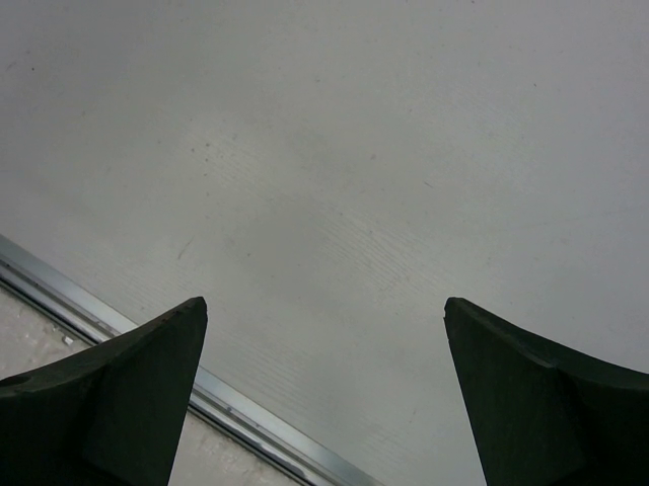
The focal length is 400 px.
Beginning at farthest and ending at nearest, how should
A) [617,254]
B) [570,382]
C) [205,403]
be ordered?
[617,254]
[205,403]
[570,382]

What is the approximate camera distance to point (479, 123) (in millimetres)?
413

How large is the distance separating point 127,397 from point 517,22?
1.660ft

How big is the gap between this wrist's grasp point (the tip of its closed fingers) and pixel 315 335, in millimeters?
241

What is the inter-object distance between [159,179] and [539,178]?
0.386m

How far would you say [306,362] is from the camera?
1.242 ft

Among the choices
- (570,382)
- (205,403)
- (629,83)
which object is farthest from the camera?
(629,83)

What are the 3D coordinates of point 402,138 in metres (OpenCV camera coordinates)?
(0.075, -0.111, 0.409)

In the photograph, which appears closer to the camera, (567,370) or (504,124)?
(567,370)

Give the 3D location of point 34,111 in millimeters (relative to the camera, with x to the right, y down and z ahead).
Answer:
(-303, -138, 406)

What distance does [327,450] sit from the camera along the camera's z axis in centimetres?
36.9

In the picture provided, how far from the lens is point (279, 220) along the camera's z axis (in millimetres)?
395

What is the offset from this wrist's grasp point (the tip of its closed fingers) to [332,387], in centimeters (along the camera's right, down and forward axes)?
(0.5, 11.1, 22.7)

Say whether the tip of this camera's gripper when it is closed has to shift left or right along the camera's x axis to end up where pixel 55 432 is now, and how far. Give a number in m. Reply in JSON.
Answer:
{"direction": "left", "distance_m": 0.045}

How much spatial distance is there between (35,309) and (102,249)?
0.268 feet

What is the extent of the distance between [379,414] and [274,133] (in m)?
0.295

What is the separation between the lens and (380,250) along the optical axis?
0.393 meters

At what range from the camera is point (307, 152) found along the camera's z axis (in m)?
0.405

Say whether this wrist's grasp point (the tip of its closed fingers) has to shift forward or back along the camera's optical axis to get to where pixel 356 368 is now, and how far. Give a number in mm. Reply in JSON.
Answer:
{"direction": "forward", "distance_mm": 230}

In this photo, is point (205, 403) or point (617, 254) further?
point (617, 254)

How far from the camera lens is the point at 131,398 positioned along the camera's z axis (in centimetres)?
9.3

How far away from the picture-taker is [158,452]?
10.7 cm

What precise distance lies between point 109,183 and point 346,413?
32.4 centimetres

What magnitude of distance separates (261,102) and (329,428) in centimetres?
32.9

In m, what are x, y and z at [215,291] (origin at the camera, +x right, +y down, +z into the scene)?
(-0.110, 0.044, 0.386)

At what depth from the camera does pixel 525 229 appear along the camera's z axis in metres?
0.399
